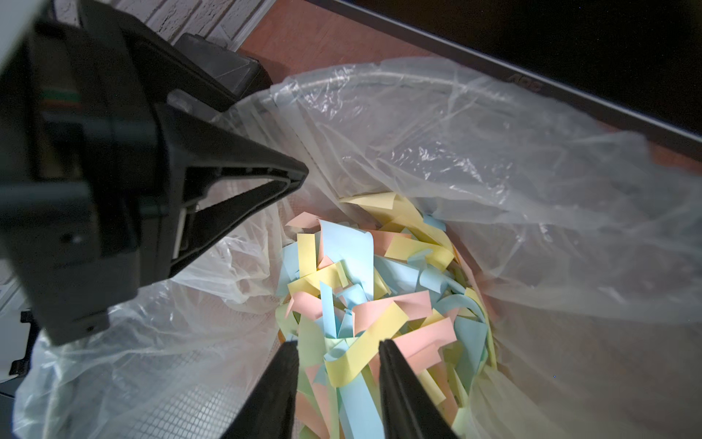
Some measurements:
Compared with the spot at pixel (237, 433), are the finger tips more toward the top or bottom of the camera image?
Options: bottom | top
top
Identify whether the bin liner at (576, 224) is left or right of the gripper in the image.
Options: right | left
right
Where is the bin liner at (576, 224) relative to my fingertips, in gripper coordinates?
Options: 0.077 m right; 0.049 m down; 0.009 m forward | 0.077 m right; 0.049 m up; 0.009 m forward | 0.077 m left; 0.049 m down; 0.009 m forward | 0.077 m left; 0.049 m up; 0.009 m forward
0.077 m right; 0.049 m up; 0.009 m forward
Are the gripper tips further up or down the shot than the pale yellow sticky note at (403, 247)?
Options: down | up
down
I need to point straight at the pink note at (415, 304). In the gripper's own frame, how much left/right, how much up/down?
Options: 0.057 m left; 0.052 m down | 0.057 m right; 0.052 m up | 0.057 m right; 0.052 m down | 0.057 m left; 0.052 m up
0.057 m right; 0.052 m down
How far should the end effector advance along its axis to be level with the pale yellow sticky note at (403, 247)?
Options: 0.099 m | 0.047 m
0.099 m
